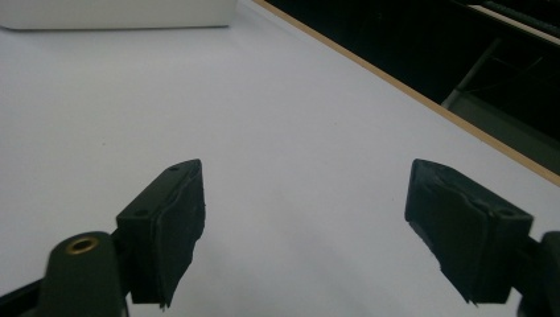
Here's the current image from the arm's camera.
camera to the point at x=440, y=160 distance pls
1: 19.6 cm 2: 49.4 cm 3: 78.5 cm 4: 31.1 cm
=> 4
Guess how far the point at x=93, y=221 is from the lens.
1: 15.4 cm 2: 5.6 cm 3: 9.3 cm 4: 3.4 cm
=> 1
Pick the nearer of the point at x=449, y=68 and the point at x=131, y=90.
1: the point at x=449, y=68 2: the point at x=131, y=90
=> 2
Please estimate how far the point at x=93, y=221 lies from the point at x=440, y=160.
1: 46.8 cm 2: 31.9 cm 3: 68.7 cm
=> 2
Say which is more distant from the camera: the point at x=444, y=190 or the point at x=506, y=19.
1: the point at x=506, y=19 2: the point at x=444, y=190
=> 1
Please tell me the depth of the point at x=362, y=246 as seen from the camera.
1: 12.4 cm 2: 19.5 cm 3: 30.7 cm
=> 2
